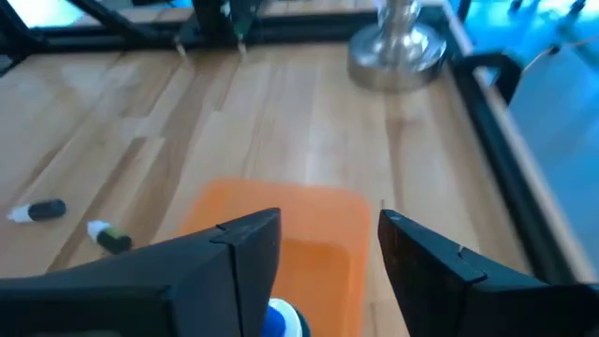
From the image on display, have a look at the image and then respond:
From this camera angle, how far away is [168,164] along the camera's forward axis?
1.124 feet

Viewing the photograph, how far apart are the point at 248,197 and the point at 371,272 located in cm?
13.7

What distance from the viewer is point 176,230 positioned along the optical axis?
284 mm

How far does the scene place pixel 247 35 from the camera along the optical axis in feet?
1.639

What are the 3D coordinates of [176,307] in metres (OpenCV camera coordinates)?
(-0.016, 0.017, 0.038)

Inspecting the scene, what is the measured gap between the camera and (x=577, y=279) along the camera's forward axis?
0.209 metres

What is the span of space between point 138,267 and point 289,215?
0.236 meters

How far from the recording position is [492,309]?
0.051 metres

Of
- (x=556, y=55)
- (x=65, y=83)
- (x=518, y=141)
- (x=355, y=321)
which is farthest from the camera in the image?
(x=556, y=55)

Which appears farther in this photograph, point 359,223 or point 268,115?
point 268,115

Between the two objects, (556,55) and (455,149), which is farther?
(556,55)

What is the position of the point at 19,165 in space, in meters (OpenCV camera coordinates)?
(-0.344, -0.006, 0.361)

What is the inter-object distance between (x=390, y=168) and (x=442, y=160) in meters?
0.054

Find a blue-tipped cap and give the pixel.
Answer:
[282,321]

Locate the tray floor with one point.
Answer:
(316, 271)

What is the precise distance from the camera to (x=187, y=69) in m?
0.477

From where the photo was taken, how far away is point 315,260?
0.830ft

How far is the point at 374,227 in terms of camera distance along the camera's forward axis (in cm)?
26.9

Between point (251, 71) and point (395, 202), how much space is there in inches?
11.77
